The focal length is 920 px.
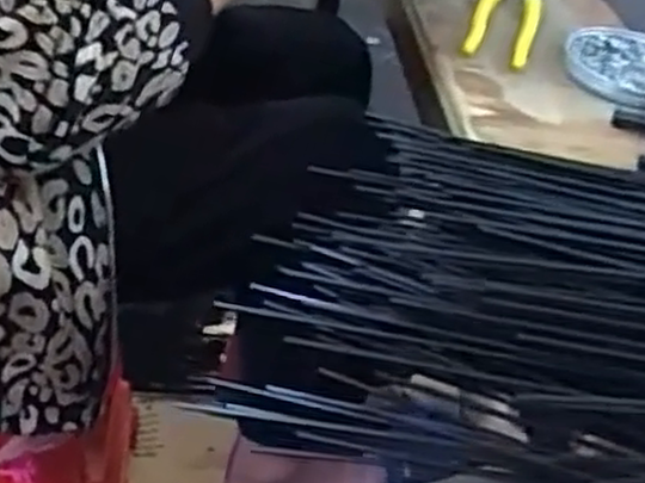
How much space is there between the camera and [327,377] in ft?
2.552

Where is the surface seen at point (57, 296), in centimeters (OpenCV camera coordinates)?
(-18.6, 3.9, 64.5)

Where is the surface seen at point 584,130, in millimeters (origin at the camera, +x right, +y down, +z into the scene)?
(165, -70, 584)

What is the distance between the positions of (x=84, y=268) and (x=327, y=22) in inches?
14.55

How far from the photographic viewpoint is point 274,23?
885 mm

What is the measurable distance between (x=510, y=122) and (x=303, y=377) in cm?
31.0

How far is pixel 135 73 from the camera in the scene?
58.6 centimetres

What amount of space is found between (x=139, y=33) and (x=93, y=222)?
0.147 metres

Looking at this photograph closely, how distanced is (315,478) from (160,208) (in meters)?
0.372

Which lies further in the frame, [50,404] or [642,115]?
[50,404]

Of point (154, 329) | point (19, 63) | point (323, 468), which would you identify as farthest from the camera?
point (154, 329)

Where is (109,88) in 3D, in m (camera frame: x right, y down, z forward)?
(-0.135, -0.097, 0.578)

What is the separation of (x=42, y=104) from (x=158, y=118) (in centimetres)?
18.7

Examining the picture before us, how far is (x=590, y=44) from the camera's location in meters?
0.653

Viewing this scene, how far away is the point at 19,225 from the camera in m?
0.622

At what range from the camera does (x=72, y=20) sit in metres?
0.558

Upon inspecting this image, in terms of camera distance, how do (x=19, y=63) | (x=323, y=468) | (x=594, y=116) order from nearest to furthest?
1. (x=19, y=63)
2. (x=594, y=116)
3. (x=323, y=468)

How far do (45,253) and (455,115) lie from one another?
0.290 m

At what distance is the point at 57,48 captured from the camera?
0.536 meters

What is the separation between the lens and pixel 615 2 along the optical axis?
746 mm

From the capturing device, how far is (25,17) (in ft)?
1.701

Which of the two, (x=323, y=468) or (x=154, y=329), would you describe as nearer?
(x=323, y=468)

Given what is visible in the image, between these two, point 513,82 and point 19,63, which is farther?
point 513,82
